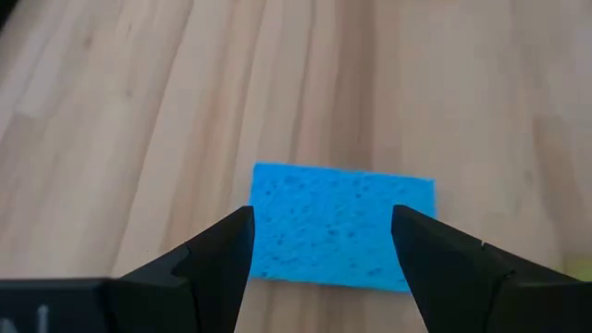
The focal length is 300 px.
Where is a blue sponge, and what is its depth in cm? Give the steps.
Pixel: (324, 207)
Edge pixels: (335, 284), (346, 171)
Size in pixels = √((346 - 335)² + (284 - 171)²) = 114 px
Real size ≈ 6.1 cm
Depth = focal length × real size / size in pixels = 300 × 6.1 / 114 = 16.1 cm
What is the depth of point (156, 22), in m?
0.224
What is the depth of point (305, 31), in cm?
22.6
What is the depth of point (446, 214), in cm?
18.0
